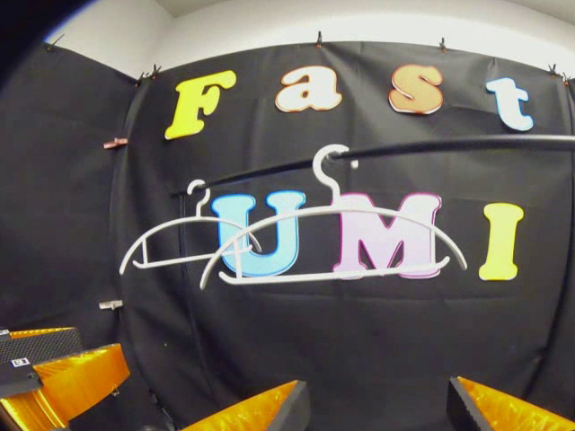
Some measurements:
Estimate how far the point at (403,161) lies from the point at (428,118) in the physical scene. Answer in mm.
approximately 199 millimetres

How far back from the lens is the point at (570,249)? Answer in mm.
approximately 688 millimetres

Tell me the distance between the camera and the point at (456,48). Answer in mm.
approximately 838 millimetres

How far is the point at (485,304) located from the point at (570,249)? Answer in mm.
approximately 456 millimetres

